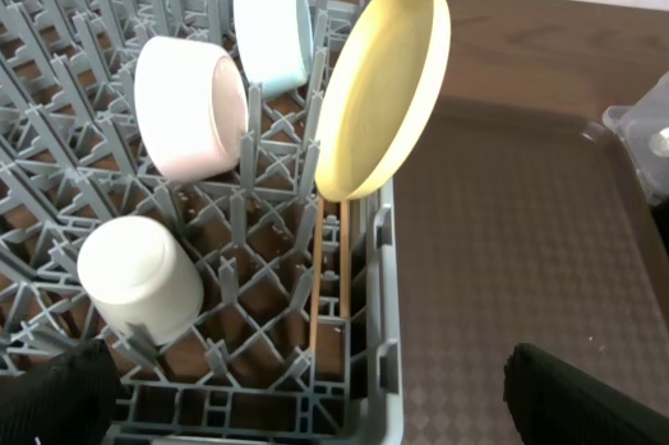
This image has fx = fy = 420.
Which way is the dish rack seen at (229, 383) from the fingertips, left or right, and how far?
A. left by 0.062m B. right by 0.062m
A.
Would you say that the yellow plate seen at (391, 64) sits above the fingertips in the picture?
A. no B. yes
B.
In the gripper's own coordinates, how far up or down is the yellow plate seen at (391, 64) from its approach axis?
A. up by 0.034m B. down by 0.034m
A.
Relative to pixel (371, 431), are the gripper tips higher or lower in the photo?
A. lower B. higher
B.
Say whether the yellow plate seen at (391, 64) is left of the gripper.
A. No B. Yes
A.
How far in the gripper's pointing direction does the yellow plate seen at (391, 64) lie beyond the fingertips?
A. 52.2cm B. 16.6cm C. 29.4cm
C.
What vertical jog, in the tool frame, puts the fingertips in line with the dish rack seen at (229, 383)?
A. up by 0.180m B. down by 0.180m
B.
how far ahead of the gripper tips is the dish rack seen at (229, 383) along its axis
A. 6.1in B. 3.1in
A.
